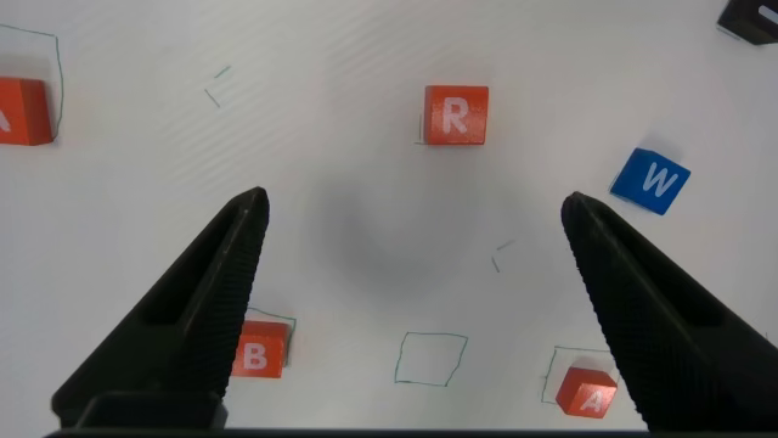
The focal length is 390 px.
(1) If the orange block at pixel 26,125 were pushed straight away from the square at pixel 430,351, which way would it move from the camera's view, left or right?
[A] left
[B] right
Solution: A
(2) An instruction says 'move ___ from the orange block at pixel 26,125 to reach the square' in the camera's view. Which word would make it wrong, left or right?
[A] right
[B] left
Solution: B
(3) If a portrait-mode effect kept the foreground crisp and blurred the background, which of the orange block at pixel 26,125 or the square would end up sharper?
[A] the orange block
[B] the square
Solution: A
(4) Using the usual image convention with the origin at the top-left corner, which has a smaller row index: the square or the orange block at pixel 26,125?
[A] the orange block
[B] the square
Solution: A
(5) Making a collage where they overlap and the real depth order is kept, which of the square or the orange block at pixel 26,125 goes in front?
[A] the orange block
[B] the square
Solution: A
